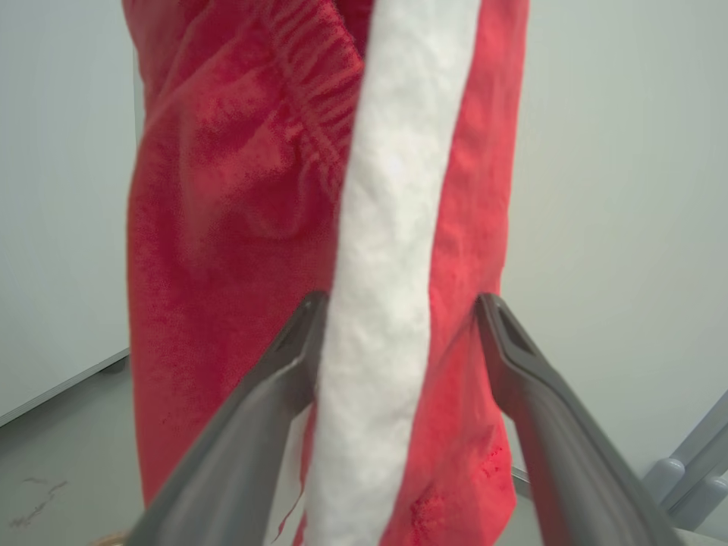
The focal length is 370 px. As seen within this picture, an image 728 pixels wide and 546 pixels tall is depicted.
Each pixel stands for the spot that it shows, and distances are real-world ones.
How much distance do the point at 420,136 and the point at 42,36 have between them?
575 mm

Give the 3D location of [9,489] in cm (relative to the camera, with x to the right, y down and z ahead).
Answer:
(-52.5, 32.0, 54.9)

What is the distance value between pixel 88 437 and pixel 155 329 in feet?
2.328

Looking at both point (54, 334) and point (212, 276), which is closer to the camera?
point (212, 276)

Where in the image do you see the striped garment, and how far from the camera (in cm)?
(224, 189), 10.3 cm

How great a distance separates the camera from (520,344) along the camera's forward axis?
0.282 ft

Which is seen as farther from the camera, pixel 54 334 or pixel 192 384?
pixel 54 334

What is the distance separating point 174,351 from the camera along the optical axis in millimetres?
127

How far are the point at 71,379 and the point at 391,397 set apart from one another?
2.514 ft

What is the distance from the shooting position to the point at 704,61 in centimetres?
37.0

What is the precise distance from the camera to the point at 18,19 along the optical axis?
1.309 ft

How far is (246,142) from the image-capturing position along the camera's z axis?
9.9cm

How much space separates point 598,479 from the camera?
0.055 metres

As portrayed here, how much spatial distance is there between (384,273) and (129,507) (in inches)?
27.51

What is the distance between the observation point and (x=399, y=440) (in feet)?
0.273

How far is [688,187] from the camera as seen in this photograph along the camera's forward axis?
42.0cm

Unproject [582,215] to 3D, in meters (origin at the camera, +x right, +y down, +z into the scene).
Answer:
(0.297, -0.078, 0.482)

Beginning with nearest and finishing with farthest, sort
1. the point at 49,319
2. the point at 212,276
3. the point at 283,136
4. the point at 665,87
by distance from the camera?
the point at 283,136
the point at 212,276
the point at 665,87
the point at 49,319
